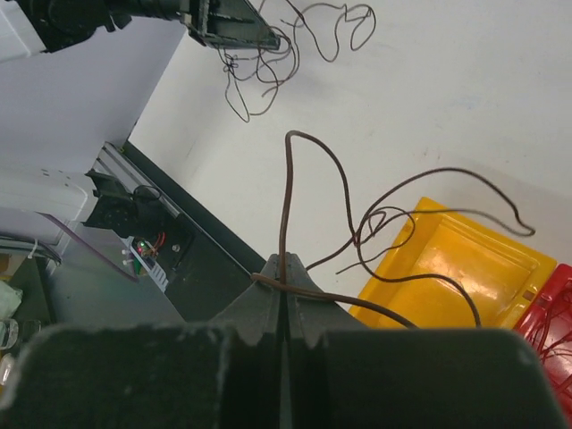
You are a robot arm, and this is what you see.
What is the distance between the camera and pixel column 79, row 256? ~0.783 m
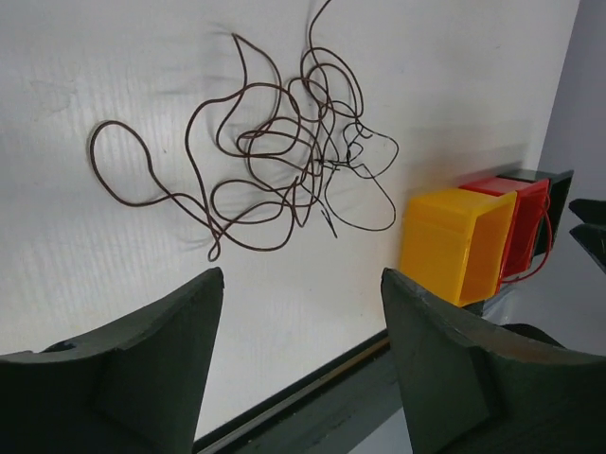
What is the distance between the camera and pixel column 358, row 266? ~0.393 m
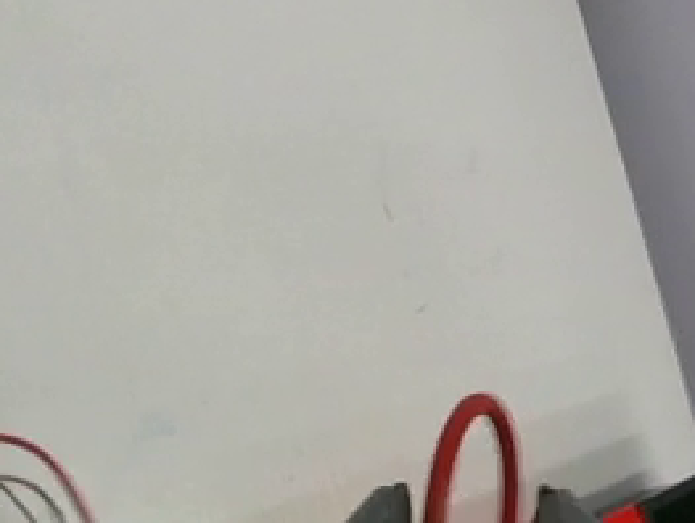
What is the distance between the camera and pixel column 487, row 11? ~0.833 m
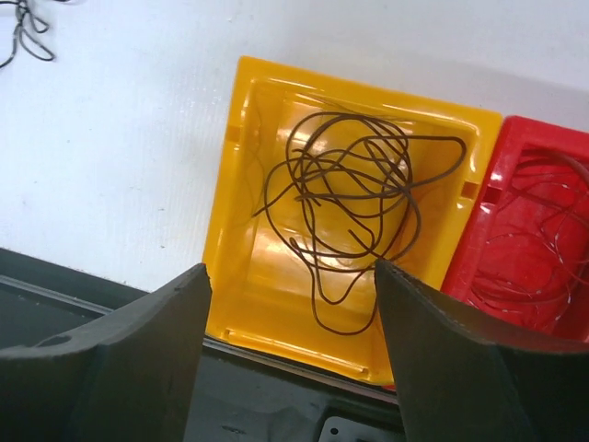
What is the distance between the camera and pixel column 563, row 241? ~0.230 m
